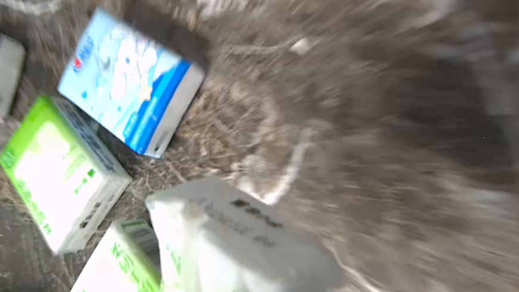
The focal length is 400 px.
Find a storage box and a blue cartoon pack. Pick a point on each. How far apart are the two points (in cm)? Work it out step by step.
Storage box: pixel (64, 172), depth ≈ 22.8 cm
Blue cartoon pack: pixel (127, 80), depth ≈ 22.2 cm
Gap across the image ≈ 6.2 cm
Depth gap = 22.8 − 22.2 = 0.6 cm
Distance = √(gap across the image² + depth gap²) = √(6.2² + 0.6²) = 6.2 cm
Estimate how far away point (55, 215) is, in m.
0.227
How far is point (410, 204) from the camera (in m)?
0.183
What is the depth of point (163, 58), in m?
0.217
